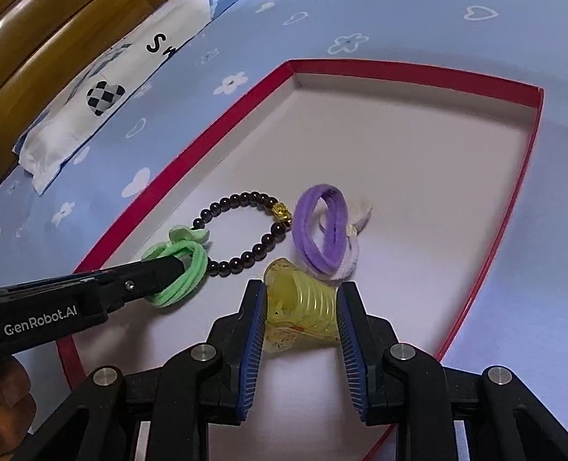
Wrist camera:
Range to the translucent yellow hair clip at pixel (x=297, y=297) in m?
Around 0.117 m
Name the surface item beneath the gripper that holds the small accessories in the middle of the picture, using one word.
Tray
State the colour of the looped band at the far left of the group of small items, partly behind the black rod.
The looped band is green.
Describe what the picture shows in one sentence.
A black gripper reaches over a shallow container with a translucent yellow object between its jaws, near a string of dark beads and green and purple bands, on a light blue patterned cloth.
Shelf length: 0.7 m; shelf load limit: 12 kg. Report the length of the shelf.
0.7 m
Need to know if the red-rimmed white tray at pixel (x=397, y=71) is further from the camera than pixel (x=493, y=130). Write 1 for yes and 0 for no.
1
